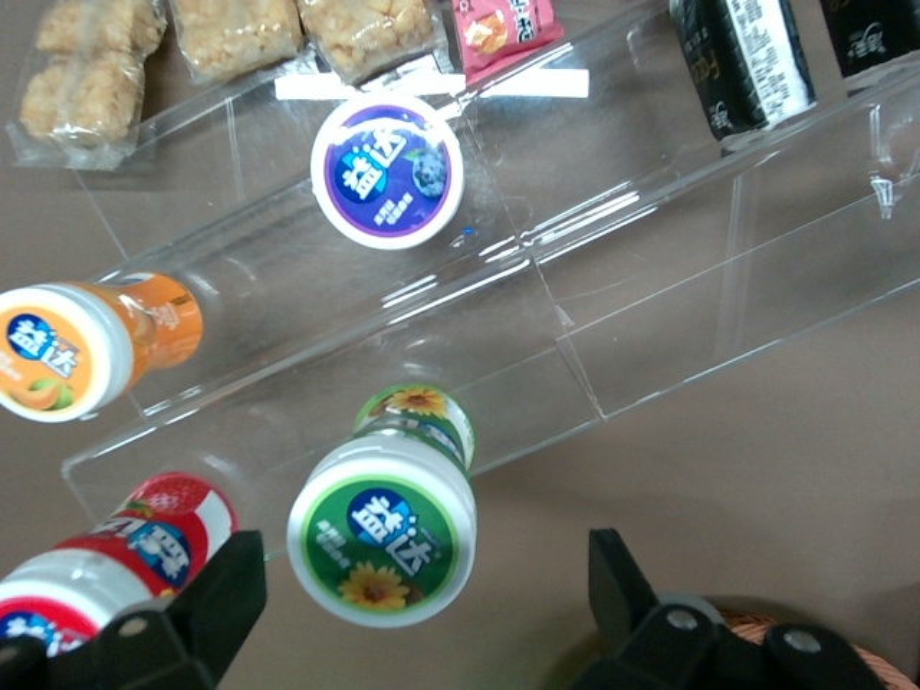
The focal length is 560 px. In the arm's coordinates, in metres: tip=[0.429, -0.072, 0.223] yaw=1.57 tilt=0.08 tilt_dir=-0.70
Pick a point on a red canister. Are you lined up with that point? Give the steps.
Red canister: pixel (122, 567)
Going straight down, the gripper lands at: (432, 532)
Gap right in the image: about -0.106 m
Gap up in the image: about -0.023 m
Image right, in the arm's axes = (cos(yaw), sin(yaw)) = (cos(1.57), sin(1.57)) = (0.001, 1.000)
Image up, in the arm's axes = (-sin(yaw), cos(yaw)) = (-1.000, 0.001)
Move = gap right * image right + gap up * image up = -0.106 * (0.001, 1.000) + (-0.023) * (-1.000, 0.001) = (0.023, -0.106) m
New position = tip + move = (0.429, -0.072) + (0.023, -0.106) = (0.452, -0.178) m
Length of the move = sqrt(0.023^2 + (-0.106)^2) = 0.108 m
Lined up (within 0.02 m)? 0.108 >= 0.02, so no
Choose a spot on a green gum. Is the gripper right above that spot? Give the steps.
Green gum: pixel (385, 523)
Going straight down, the gripper lands at: (432, 532)
Gap right in the image: about -0.013 m
Gap up in the image: about 0.003 m
Image right, in the arm's axes = (cos(yaw), sin(yaw)) = (cos(1.57), sin(1.57)) = (0.001, 1.000)
Image up, in the arm's axes = (-sin(yaw), cos(yaw)) = (-1.000, 0.001)
Move = gap right * image right + gap up * image up = -0.013 * (0.001, 1.000) + 0.003 * (-1.000, 0.001) = (-0.003, -0.013) m
New position = tip + move = (0.429, -0.072) + (-0.003, -0.013) = (0.426, -0.085) m
Length of the move = sqrt((-0.003)^2 + (-0.013)^2) = 0.013 m
Lined up (within 0.02 m)? 0.013 < 0.02, so yes
